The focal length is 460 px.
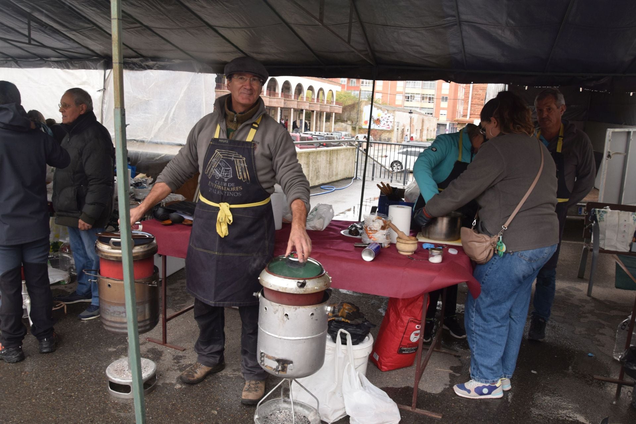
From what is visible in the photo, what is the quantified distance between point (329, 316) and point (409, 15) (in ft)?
8.29

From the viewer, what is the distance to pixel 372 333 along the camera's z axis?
151 inches

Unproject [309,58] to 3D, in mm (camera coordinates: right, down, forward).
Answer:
(-99, -1735, 5160)

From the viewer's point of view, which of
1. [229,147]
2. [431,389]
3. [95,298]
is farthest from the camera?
[95,298]

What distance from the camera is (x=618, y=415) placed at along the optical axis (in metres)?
2.87

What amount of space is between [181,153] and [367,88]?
263 feet

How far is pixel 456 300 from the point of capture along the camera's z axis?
470 centimetres

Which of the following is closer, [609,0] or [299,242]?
[299,242]

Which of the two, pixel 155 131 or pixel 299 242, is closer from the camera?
pixel 299 242

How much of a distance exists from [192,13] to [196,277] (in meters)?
2.90

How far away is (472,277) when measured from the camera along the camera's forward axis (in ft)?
8.54

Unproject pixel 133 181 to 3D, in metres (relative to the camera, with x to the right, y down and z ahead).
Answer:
(-2.28, -0.38, 5.62)

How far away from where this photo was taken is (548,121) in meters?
3.56

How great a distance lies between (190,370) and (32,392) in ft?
3.08

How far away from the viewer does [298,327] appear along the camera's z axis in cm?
196

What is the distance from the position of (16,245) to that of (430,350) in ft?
9.35

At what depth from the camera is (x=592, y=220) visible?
4.70 m

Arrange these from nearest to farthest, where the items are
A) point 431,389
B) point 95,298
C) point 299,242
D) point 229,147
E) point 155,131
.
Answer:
point 299,242, point 229,147, point 431,389, point 95,298, point 155,131

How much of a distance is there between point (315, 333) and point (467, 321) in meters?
1.34

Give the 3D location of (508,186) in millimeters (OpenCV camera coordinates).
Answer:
(1079, -142, 2580)

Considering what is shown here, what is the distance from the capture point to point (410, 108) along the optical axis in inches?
2424

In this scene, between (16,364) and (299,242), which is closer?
(299,242)

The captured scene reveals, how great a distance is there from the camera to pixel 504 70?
15.1ft
